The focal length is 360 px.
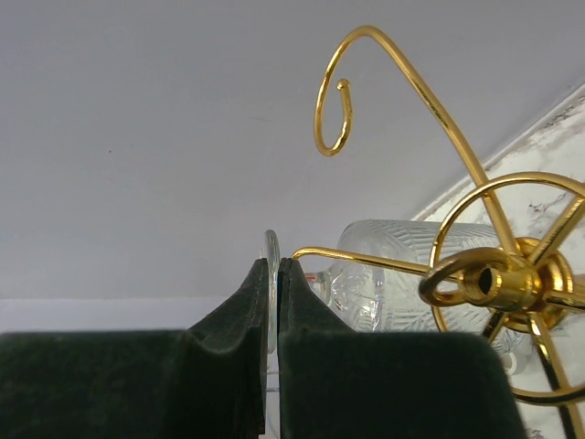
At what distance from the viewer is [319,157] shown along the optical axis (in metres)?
0.492

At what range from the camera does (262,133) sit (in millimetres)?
440

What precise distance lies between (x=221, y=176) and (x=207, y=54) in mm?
198

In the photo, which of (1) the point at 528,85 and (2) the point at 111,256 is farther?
(2) the point at 111,256

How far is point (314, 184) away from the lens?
1.797ft

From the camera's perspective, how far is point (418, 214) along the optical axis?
644 mm

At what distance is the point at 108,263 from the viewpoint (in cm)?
72.2

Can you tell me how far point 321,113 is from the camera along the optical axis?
41.2 centimetres

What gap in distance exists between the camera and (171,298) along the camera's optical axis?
0.936m

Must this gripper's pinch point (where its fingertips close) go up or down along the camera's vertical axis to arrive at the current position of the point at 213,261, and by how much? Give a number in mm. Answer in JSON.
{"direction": "down", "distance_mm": 64}

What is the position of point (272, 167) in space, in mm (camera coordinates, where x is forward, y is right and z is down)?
(504, -32, -76)

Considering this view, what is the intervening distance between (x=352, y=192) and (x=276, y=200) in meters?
0.123

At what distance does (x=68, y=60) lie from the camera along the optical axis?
0.332m

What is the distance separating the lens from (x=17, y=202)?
510 mm

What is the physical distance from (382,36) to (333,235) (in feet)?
1.426

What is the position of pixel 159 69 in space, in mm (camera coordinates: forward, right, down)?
(349, -133, -150)

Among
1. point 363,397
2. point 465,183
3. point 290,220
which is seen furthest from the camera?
point 290,220

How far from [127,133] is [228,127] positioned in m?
0.119

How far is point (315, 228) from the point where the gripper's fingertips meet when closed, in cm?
52.8

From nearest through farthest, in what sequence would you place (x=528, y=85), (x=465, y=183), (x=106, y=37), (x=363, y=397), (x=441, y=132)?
(x=363, y=397) → (x=106, y=37) → (x=528, y=85) → (x=441, y=132) → (x=465, y=183)

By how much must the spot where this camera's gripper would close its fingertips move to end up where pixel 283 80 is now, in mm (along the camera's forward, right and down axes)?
(224, -6, -167)

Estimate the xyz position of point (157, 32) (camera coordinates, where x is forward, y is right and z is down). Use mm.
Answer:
(316, -123, -169)

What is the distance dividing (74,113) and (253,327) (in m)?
0.405

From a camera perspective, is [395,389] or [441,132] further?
[441,132]

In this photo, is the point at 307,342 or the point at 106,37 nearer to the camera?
the point at 307,342

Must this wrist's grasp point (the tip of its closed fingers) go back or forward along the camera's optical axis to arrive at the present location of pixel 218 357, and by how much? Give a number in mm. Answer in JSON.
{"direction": "back", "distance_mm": 97}

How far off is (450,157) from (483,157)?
45 mm
